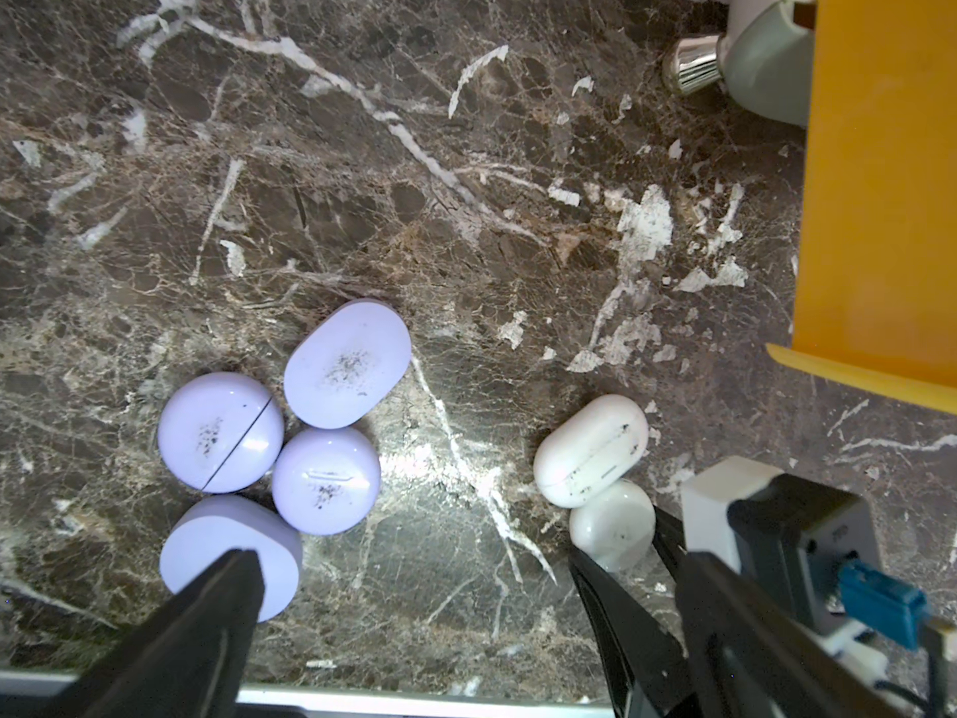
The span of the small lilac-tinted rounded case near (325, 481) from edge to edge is 4.7 centimeters.
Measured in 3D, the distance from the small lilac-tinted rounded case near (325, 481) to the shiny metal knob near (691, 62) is 25.0 centimeters.
